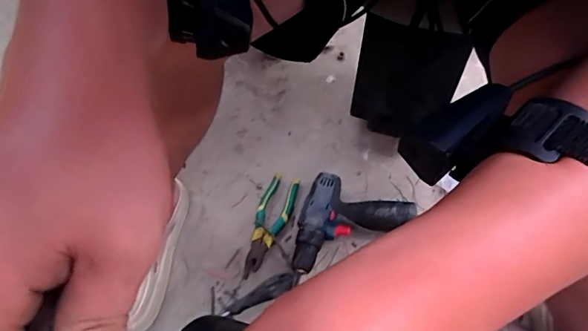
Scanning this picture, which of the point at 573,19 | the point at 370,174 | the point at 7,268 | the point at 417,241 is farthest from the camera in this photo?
the point at 370,174

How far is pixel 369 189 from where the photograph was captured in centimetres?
82.5

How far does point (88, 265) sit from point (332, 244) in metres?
0.64

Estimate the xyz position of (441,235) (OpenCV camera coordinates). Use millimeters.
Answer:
(59, 28, 174)

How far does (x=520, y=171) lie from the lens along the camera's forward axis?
0.19 m

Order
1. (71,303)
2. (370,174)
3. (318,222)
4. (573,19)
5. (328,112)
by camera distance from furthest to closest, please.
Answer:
(328,112) > (370,174) > (318,222) > (573,19) > (71,303)

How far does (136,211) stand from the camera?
0.15 m

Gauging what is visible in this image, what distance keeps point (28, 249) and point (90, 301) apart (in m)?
0.03

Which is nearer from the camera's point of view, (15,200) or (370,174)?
(15,200)

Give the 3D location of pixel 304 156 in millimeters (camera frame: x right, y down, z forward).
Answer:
(21, -18, 852)

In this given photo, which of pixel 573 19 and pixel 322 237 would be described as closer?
pixel 573 19

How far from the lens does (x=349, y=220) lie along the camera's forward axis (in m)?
0.74

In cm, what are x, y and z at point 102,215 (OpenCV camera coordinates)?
(-6.2, 1.6, 14.1)

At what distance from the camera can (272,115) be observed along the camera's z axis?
91.1 cm

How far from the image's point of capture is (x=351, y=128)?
90.3cm

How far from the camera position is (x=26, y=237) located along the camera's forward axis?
0.422 feet

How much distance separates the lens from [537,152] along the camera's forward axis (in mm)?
197

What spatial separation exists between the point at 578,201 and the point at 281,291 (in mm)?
573

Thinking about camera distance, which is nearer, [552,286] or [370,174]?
[552,286]

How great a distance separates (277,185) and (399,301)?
2.164ft

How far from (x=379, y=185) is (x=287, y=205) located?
0.18m

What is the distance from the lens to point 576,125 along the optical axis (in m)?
0.20
